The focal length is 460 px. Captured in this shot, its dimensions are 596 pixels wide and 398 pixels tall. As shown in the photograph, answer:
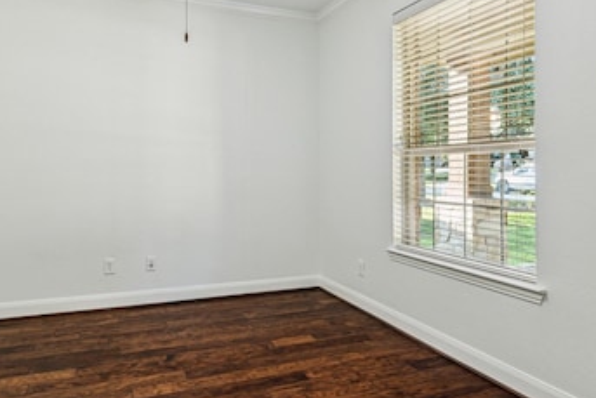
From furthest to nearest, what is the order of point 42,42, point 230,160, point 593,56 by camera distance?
point 230,160 → point 42,42 → point 593,56

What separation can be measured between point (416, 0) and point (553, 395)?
96.0 inches

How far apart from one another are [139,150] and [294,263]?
1.79m

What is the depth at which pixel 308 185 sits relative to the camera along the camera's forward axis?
4.47 meters

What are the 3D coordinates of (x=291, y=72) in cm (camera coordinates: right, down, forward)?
(-8, -125, 432)

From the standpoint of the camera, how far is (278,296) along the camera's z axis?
14.0 feet

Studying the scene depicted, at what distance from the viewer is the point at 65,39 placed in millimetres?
3486

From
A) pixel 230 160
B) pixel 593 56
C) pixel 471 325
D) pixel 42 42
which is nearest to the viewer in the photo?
pixel 593 56

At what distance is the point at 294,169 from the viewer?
14.5 ft

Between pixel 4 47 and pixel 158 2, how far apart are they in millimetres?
1266

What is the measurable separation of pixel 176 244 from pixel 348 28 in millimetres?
2414

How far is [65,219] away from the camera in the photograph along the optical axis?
3603 millimetres

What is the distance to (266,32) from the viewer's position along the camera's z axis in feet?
13.7

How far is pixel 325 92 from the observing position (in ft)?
14.2

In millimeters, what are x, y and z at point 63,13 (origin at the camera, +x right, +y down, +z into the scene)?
(-1897, -1508, 3458)

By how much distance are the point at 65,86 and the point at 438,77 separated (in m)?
2.86

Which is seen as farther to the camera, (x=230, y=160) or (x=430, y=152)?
(x=230, y=160)

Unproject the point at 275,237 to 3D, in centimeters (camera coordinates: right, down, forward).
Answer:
(-23, 34, 437)

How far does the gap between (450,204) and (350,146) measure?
118cm

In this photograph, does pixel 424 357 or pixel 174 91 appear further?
pixel 174 91

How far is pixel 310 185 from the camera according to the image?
4.47 meters

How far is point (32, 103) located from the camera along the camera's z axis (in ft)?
11.3
